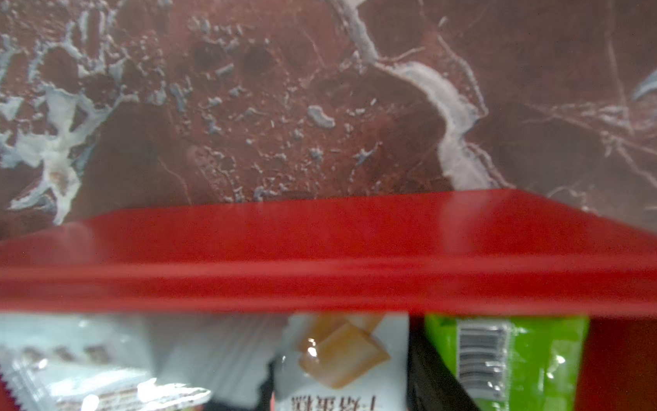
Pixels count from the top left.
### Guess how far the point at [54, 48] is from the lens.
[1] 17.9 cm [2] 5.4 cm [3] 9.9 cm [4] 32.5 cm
3

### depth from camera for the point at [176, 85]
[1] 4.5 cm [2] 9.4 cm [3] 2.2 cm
2

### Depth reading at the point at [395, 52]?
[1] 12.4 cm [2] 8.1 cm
2

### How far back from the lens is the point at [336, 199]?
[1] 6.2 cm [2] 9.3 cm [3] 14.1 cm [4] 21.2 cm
2

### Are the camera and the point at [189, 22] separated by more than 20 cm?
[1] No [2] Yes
1

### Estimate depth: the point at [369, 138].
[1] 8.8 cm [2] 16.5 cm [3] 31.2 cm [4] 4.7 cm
1

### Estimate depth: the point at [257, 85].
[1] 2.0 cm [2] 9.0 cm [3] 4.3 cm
2

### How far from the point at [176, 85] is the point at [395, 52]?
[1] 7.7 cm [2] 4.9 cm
1

